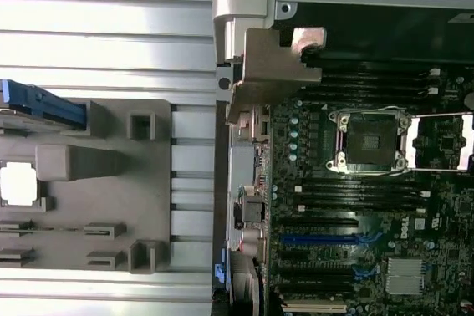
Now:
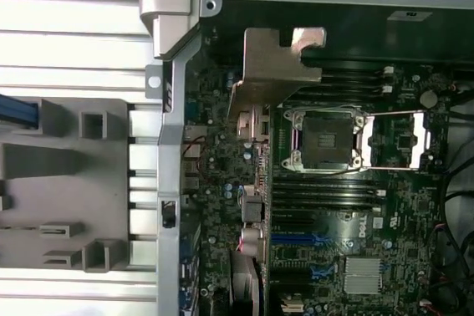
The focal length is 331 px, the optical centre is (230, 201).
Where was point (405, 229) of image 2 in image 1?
[446, 230]
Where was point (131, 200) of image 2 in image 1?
[173, 201]
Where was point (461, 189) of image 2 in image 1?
out of view
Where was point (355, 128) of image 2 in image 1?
[399, 129]
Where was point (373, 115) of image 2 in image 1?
[418, 117]
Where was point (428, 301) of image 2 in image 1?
[469, 302]
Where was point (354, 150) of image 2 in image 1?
[397, 152]
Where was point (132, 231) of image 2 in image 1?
[173, 233]
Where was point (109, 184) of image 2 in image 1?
[152, 185]
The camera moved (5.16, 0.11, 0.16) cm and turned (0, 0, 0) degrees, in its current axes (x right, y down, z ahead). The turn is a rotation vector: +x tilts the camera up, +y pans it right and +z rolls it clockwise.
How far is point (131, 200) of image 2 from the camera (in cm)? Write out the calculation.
In image 1: (173, 201)
Lens distortion: small
Corrected for the turn = (173, 201) rotated by (0, 0, 0) degrees = (173, 201)
Disparity in x = 173 - 131 = 42 px
Pixels from centre = 173 - 230 = -57 px
Depth = (focal length * move right - pixels from centre * move ahead) / disparity = (331 * 5.16 - (-57) * 0.16) / 42 = (1707.96 - (-9.12)) / 42 = 1717.08 / 42 = 40.9 cm
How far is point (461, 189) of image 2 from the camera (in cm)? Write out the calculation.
In image 1: out of view, so can't triangulate
Estimated depth ≈ 40.1 cm
